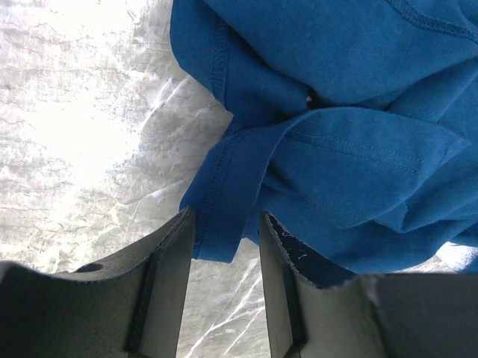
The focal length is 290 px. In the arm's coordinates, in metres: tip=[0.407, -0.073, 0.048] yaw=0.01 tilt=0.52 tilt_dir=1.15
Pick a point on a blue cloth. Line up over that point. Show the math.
Blue cloth: pixel (349, 141)
Where the gripper would land: (226, 215)
Error right in the picture ≈ 0.061 m
Error up in the picture ≈ 0.036 m
Picture right, in the arm's axes = (cos(yaw), sin(yaw)) = (cos(0.01), sin(0.01)) = (1.000, 0.010)
Picture up, in the arm's axes = (-sin(yaw), cos(yaw)) = (-0.010, 1.000)
Move = error right × picture right + error up × picture up = 0.061 × (1.000, 0.010) + 0.036 × (-0.010, 1.000) = (0.061, 0.037) m
Goal = tip + move = (0.407, -0.073) + (0.061, 0.037) = (0.468, -0.036) m
Distance to move = √(0.061² + 0.037²) = 0.071 m
Lined up before the move (within 0.02 m)? 0.071 ≥ 0.02, so no
